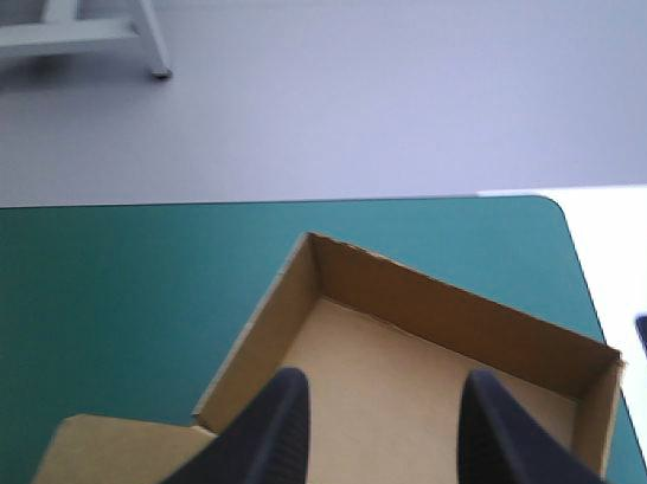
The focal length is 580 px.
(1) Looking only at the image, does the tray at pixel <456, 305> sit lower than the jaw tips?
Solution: No.
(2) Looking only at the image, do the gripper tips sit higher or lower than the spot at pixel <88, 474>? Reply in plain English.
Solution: The gripper tips are higher in the image.
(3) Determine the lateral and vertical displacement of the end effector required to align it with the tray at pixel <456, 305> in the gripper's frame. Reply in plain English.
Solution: To center the tray at pixel <456, 305> on the tool axis, the gripper moves 2.7 inches to the right and 5.9 inches down.
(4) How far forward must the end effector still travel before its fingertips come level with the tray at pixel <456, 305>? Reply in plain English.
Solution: Only counting the approach direction, the tray at pixel <456, 305> is forward of the fingertip plane by 14.4 inches.
